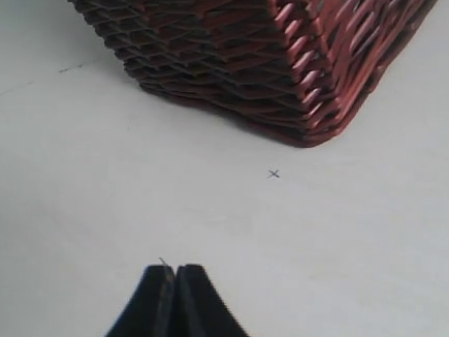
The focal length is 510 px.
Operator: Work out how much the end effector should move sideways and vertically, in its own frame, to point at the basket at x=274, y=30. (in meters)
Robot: 0.058 m to the right, then 0.041 m up.
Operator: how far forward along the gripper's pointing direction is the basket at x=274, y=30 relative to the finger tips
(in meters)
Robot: 0.185 m.
